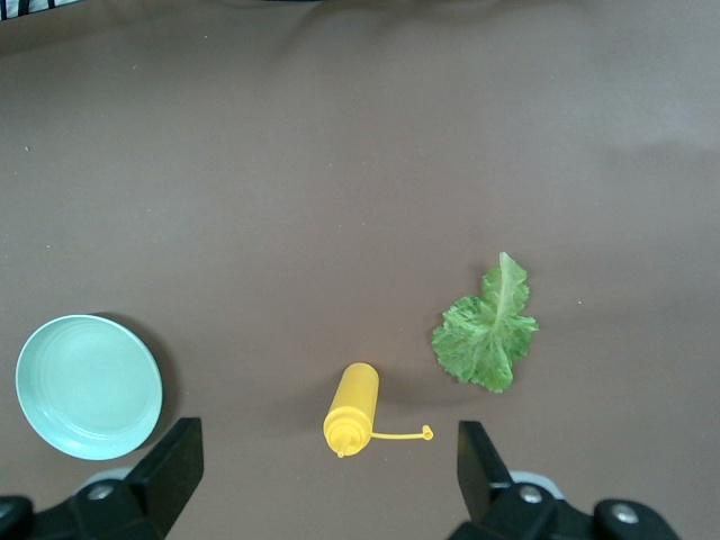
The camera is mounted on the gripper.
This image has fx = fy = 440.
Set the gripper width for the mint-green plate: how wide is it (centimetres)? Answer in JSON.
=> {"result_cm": 19.9}
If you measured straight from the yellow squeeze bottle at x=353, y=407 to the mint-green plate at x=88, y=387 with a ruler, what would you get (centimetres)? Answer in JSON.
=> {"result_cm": 39.5}
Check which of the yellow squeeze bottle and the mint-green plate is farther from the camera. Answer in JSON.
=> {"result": "mint-green plate"}
